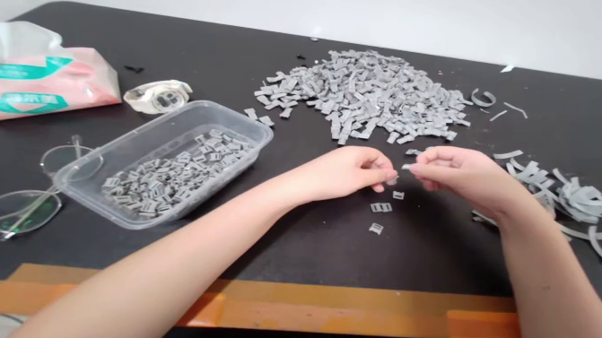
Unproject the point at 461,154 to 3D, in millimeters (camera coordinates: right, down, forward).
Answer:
(169, -20, 272)

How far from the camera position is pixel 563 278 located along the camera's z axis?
0.21 metres

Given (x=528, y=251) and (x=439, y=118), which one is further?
(x=439, y=118)

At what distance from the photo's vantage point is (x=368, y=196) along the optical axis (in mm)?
335

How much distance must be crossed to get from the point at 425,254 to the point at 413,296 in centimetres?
5.5

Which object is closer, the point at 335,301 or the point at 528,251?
the point at 528,251

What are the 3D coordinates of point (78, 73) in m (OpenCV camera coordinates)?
(-0.261, -0.154, 0.375)

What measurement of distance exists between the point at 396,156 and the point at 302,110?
0.547ft

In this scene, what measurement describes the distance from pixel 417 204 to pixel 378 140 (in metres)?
0.13

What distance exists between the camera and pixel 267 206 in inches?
9.74

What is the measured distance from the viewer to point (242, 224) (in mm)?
244

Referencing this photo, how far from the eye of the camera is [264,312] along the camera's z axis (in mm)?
273

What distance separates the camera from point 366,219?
31.8 cm

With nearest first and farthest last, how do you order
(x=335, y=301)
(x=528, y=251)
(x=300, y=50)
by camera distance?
(x=528, y=251), (x=335, y=301), (x=300, y=50)

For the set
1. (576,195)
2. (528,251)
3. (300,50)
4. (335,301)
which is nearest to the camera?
(528,251)

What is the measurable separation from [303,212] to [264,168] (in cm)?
9.1

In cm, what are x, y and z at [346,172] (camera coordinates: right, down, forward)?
(4.3, 0.4, 26.0)

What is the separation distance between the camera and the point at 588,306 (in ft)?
0.67

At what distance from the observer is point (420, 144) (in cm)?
38.5

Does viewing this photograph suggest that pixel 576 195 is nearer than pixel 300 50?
Yes

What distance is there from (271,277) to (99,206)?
0.17 metres

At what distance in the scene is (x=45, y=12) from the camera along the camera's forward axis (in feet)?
1.62

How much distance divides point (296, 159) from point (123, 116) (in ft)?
0.79
